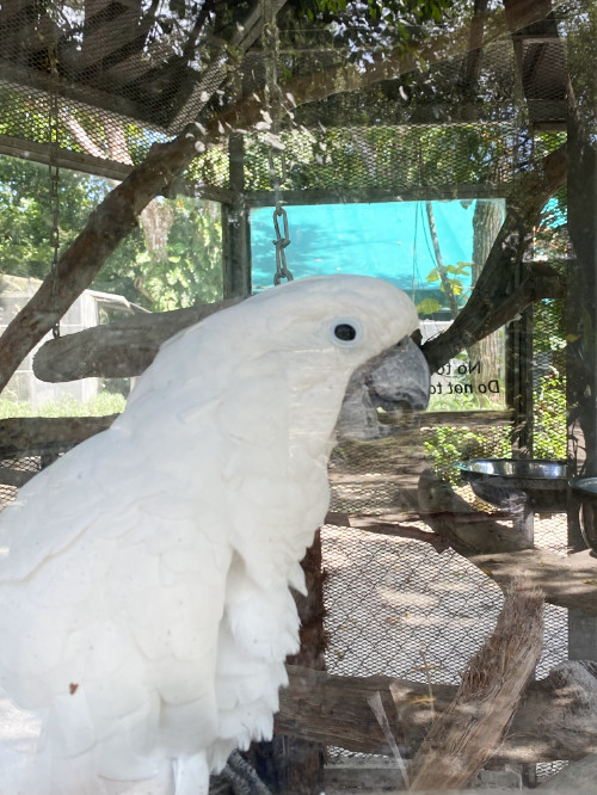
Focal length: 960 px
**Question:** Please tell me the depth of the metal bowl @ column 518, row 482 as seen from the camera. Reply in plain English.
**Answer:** About 2.2 metres from the camera.

